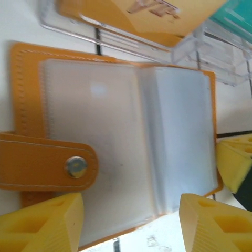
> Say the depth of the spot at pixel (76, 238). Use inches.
~3.4 in.
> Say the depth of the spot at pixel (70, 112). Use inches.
~4.2 in.
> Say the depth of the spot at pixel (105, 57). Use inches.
~4.9 in.
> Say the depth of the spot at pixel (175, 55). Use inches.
~6.4 in.
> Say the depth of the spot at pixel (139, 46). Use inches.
~5.7 in.
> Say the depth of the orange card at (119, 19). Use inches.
~4.8 in.
